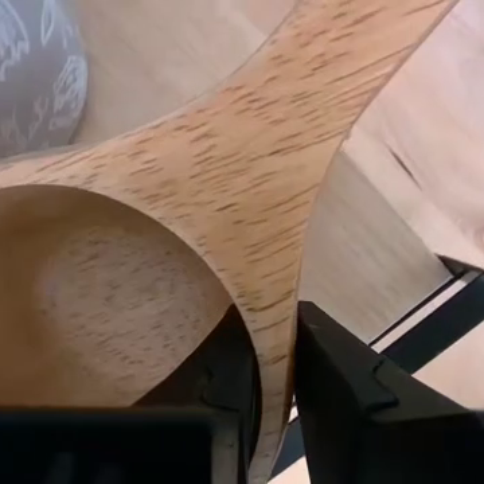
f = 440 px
Question: Horizontal alignment with the brown wooden cup at (89, 288) requires moving which way, left or right?
Answer: Looks like left.

